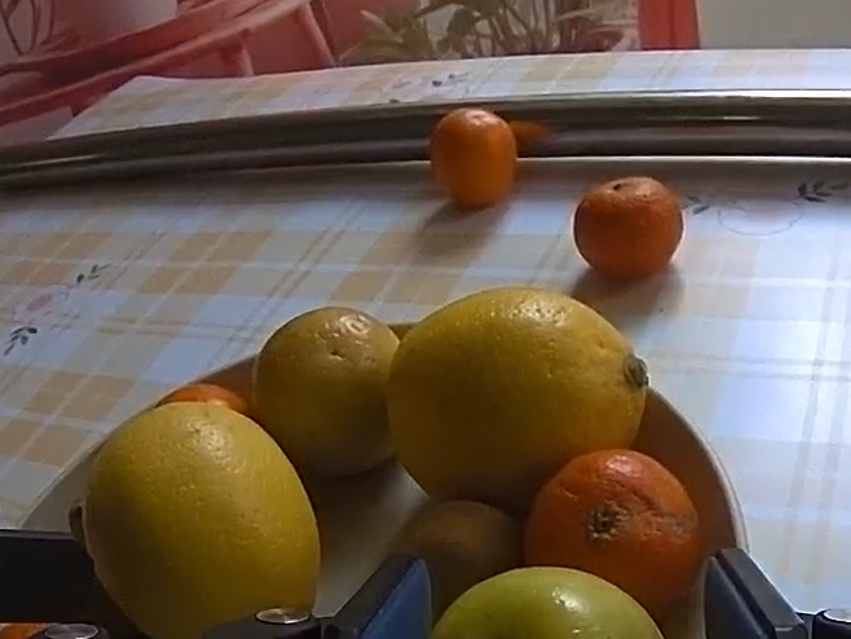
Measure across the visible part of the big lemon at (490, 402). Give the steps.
Real size ≈ 6.2 cm
Opposite edges: (398, 458), (614, 328)
Apparent size = √((614 - 398)² + (458 - 328)²) = 252 px
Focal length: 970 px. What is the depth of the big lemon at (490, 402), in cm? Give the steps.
Distance from the camera = focal length · real size / apparent size = 970 · 6.2 / 252 = 23.9 cm
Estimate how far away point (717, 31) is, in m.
1.436
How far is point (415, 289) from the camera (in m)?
0.358
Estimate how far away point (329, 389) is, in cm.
24.7
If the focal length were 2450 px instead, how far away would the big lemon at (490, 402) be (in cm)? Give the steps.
Distance from the camera = focal length · real size / apparent size = 2450 · 6.2 / 252 = 60.3 cm
